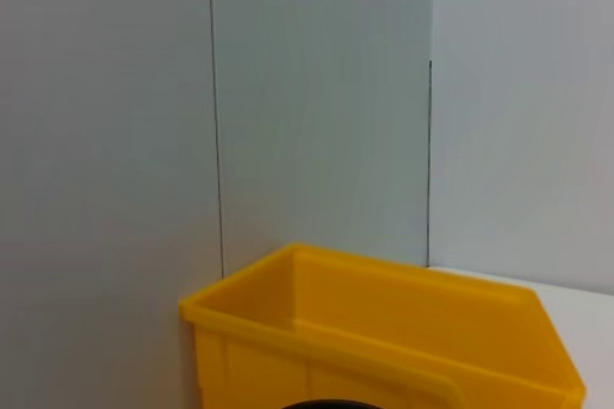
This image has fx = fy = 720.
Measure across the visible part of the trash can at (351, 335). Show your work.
Physical size ~ 22.9 cm
Edges: (192, 335), (558, 335)
Apparent size = 558 - 192 = 366 px
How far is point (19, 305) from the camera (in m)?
0.356
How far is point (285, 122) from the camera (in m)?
0.555
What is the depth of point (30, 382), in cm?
36.7
